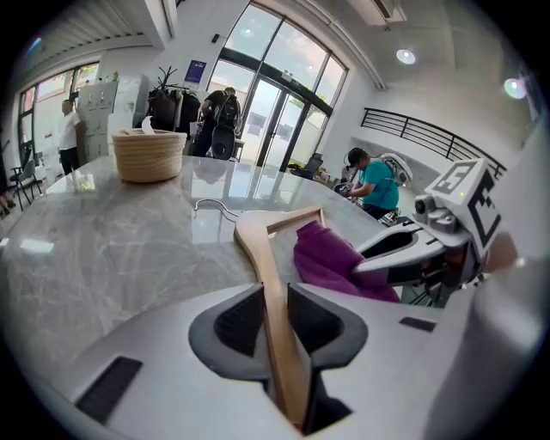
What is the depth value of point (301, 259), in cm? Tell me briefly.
Estimated at 15.2 cm.
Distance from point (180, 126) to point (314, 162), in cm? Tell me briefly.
roughly 322.5 cm
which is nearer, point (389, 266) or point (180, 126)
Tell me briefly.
Point (389, 266), I think.
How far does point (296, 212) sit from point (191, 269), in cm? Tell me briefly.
Best guess: 21.6 cm.
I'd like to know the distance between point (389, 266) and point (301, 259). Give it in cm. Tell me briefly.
Estimated: 9.7 cm.
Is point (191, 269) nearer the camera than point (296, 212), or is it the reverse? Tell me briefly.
Point (191, 269) is closer to the camera.
